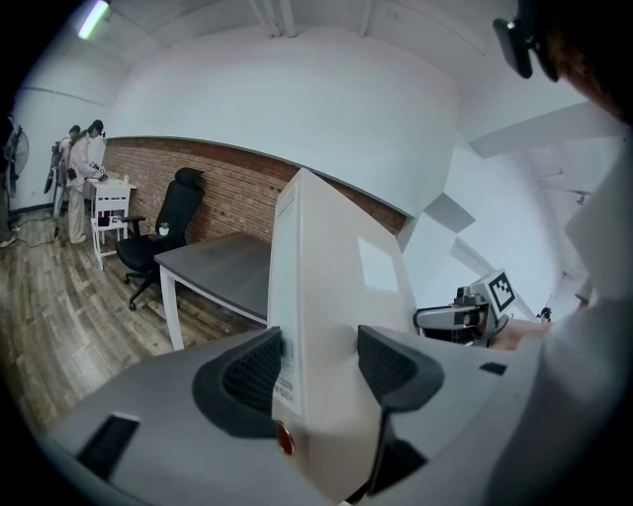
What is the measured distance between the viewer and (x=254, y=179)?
1.124m

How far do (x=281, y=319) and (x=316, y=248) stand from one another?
0.055 m

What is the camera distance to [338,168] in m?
0.965

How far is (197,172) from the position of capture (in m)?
0.996

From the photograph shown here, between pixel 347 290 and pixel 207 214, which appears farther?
pixel 207 214

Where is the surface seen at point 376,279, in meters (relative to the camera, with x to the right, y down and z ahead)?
(0.055, 0.024, 0.136)

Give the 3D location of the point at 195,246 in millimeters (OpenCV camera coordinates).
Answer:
(-685, -41, 695)

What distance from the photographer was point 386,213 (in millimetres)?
1150

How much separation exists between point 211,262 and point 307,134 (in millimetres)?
1040

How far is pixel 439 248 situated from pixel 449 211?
301mm

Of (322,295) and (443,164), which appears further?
(443,164)

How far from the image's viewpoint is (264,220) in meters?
1.209

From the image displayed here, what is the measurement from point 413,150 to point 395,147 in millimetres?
162

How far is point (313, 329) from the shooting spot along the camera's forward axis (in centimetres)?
8.5

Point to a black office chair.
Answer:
[178, 210]

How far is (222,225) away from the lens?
1230 mm

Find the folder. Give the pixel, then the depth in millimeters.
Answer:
(331, 317), 96 millimeters

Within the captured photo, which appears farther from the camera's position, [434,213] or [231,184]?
[231,184]

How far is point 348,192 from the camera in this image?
3.684 feet
